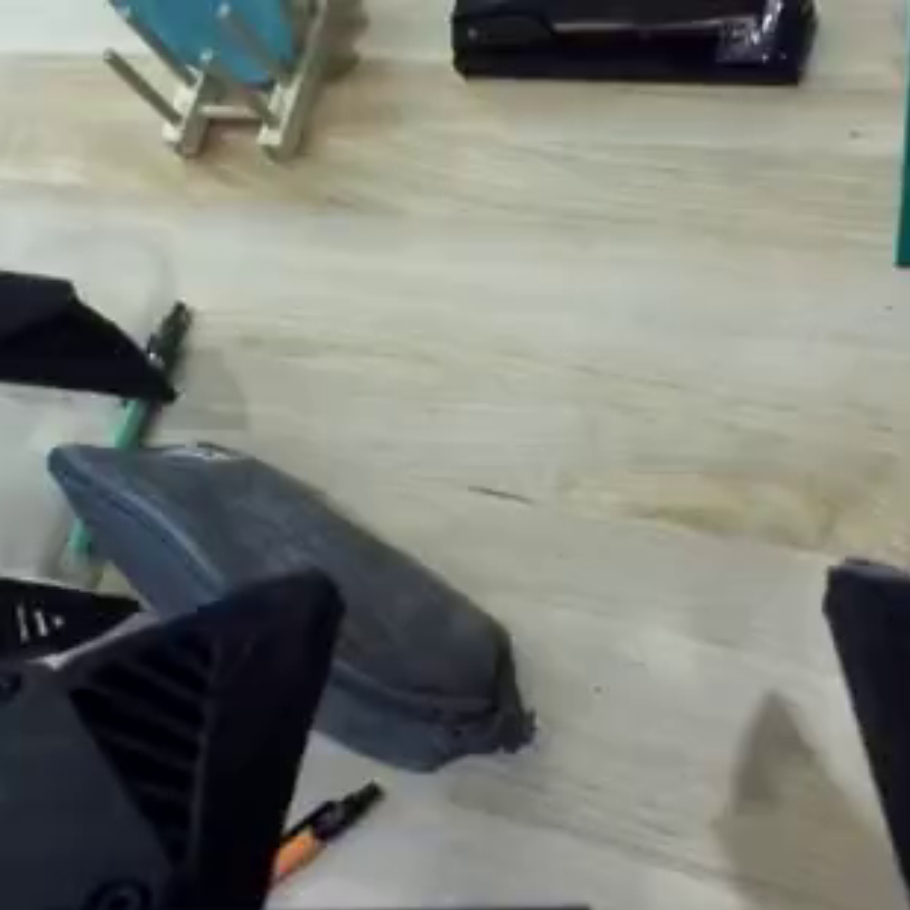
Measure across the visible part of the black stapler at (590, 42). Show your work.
Actual size ≈ 18.0 cm
Opposite edges: (455, 42), (811, 42)
Apparent size = 811 − 455 = 356 px
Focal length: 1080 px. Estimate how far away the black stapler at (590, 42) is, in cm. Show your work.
Depth = focal length × actual size / apparent size = 1080 × 18.0 / 356 = 54.6 cm
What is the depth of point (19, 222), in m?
0.657
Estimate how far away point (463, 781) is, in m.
0.463
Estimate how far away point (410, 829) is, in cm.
46.5
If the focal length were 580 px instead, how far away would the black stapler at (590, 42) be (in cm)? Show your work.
Depth = focal length × actual size / apparent size = 580 × 18.0 / 356 = 29.3 cm
